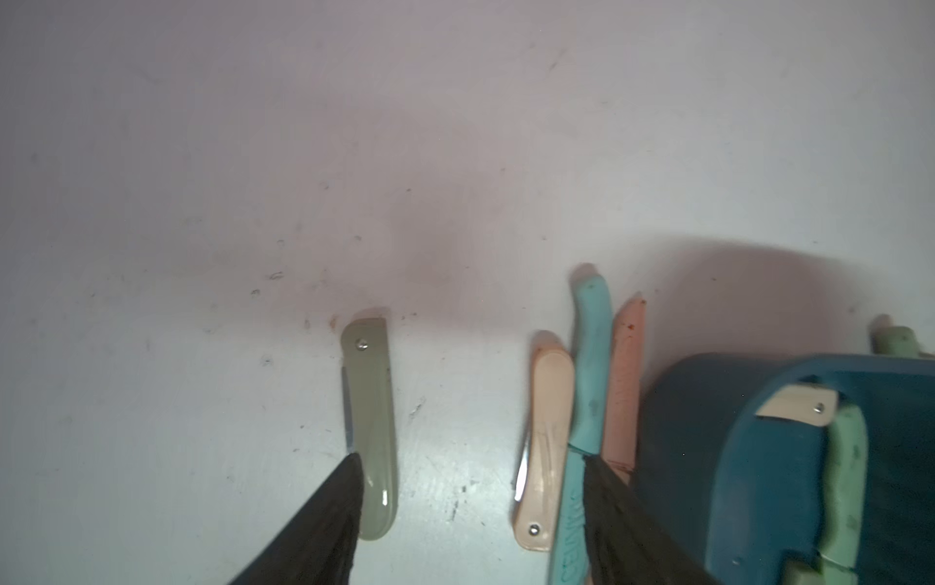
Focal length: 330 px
Tell me whether the jaws would still fall short of the grey-green fruit knife at [372, 431] once pushed 12 centimeters along their axis. True or false? -> False.
How far left or right of the fingertips is the grey-green fruit knife at [372, 431]? [centimeters] Roughly is fine. -> left by 5
